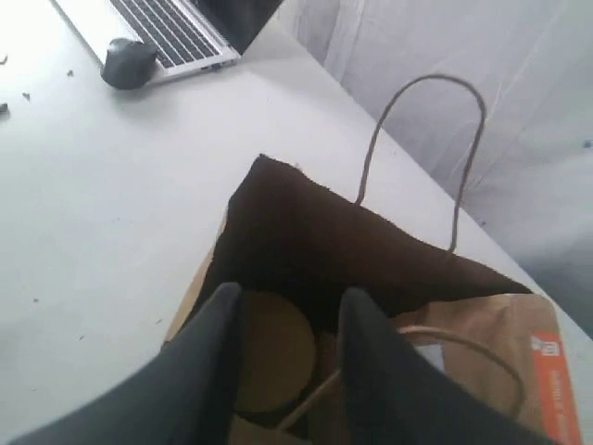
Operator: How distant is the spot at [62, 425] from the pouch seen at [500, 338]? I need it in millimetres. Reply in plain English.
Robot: The segment joining the pouch seen at [500, 338] and the spot at [62, 425] has a length of 272 mm.
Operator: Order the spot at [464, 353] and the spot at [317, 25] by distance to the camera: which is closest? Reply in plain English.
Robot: Of the spot at [464, 353] and the spot at [317, 25], the camera is closer to the spot at [464, 353].
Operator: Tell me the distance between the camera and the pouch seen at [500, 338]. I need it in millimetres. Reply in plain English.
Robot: The camera sees the pouch seen at [500, 338] at a depth of 278 mm.
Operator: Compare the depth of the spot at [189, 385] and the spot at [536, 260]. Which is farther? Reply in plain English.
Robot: Between the spot at [189, 385] and the spot at [536, 260], the object deeper in the scene is the spot at [536, 260].
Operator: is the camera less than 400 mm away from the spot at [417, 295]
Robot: yes
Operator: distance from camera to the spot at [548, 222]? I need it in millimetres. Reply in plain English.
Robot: The distance from the camera to the spot at [548, 222] comes out to 725 mm.
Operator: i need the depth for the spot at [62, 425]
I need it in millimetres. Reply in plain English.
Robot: The estimated depth of the spot at [62, 425] from the camera is 60 mm.
